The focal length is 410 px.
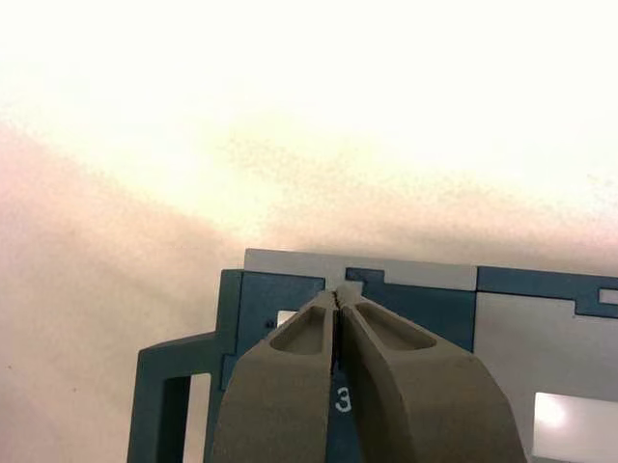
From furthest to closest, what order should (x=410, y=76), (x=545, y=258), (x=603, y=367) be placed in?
(x=410, y=76) > (x=545, y=258) > (x=603, y=367)

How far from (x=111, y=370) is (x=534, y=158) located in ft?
1.023

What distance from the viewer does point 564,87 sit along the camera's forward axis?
247 millimetres

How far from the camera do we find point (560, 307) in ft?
0.523

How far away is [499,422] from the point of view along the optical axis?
6.1 cm

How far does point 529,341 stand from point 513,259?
0.095 meters

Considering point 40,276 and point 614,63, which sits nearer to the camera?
point 614,63

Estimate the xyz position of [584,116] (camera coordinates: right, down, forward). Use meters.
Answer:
(0.166, -0.069, 0.244)

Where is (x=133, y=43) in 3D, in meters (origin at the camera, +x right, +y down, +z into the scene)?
(-0.130, -0.140, 0.304)

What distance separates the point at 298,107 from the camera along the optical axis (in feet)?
0.907

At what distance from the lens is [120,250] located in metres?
0.292

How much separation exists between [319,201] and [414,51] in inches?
4.54

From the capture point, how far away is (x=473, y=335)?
0.538 feet

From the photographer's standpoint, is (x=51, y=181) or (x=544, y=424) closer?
(x=544, y=424)

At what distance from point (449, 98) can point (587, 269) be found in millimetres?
131

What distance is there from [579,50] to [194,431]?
34.0cm

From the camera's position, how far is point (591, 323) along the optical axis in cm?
15.7

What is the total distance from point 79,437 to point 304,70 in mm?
299

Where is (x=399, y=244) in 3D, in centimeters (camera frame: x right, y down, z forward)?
(5.7, 0.8, 25.7)

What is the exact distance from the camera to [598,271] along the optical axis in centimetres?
23.5

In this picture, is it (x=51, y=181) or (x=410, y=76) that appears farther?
(x=51, y=181)

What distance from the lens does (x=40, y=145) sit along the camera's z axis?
0.312 meters

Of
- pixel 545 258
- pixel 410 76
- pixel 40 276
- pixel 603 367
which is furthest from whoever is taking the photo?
pixel 40 276
